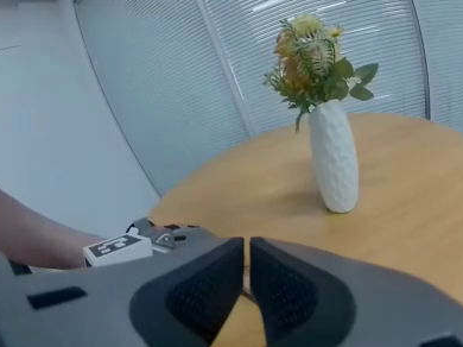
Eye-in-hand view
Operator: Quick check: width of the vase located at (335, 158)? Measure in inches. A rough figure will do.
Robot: 3 in.
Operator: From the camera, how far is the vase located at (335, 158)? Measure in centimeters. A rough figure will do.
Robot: 26 cm.
